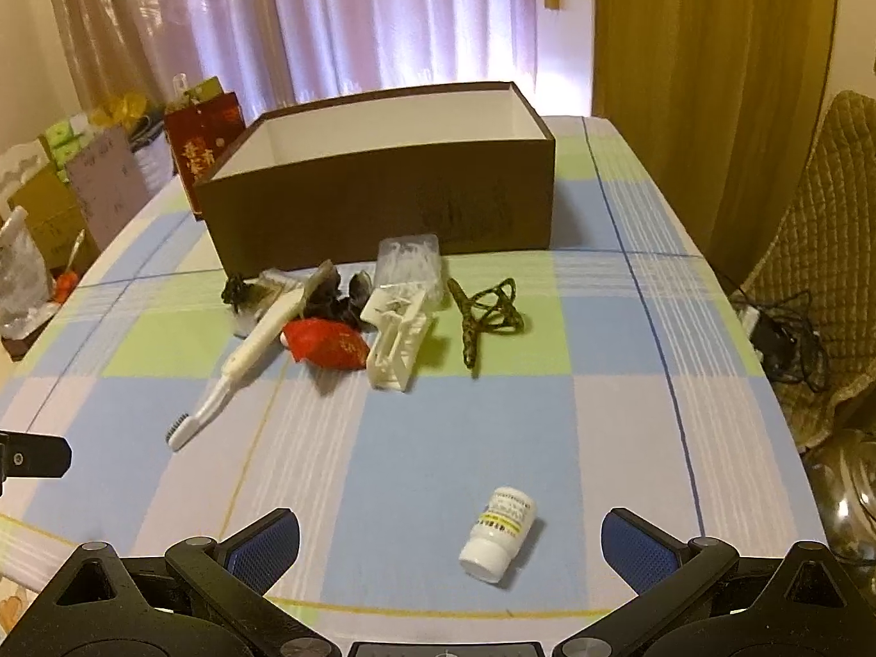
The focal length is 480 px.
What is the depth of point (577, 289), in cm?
40.3
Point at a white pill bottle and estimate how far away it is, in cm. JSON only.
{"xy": [498, 533], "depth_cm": 23.5}
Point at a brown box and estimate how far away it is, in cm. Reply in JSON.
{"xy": [320, 180], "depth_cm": 38.4}
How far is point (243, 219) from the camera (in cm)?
40.7
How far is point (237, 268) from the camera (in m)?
0.451
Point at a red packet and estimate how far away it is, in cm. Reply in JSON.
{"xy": [199, 131], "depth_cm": 47.9}
